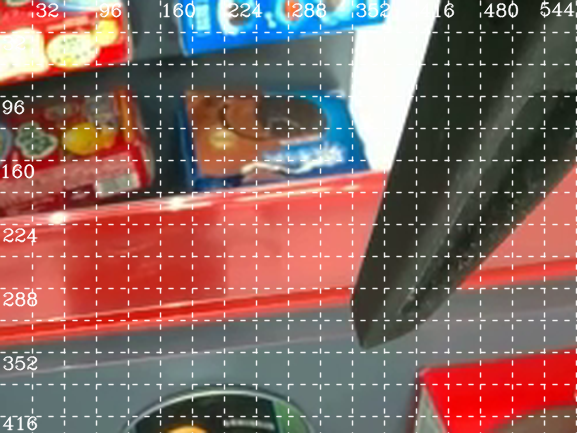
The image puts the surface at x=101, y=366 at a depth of 0.20 metres.
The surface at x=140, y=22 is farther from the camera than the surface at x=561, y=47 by 0.48 metres.
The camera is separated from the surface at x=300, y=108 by 0.63 metres.
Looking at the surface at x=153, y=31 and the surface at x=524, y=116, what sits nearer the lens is the surface at x=524, y=116.
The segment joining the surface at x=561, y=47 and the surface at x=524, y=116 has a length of 0.01 metres.
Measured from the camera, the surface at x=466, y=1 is 0.09 metres away.
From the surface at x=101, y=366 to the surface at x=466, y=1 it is 0.14 metres.
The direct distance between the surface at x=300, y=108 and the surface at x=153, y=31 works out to 0.13 metres.
